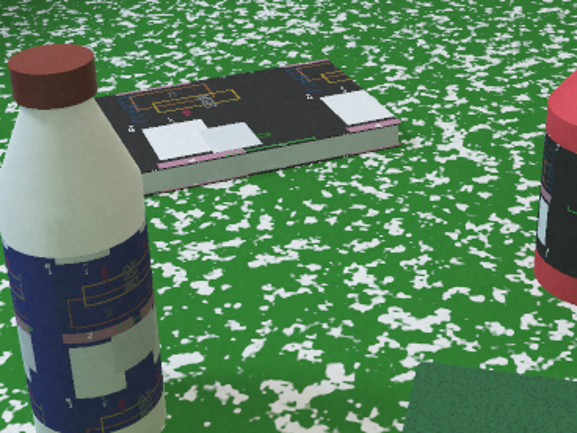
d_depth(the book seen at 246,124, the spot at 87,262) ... 284 mm
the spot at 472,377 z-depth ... 398 mm
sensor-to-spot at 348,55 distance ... 806 mm
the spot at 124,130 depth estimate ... 658 mm
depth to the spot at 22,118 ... 367 mm
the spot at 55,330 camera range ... 390 mm
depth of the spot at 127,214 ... 380 mm
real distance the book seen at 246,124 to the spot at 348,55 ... 176 mm
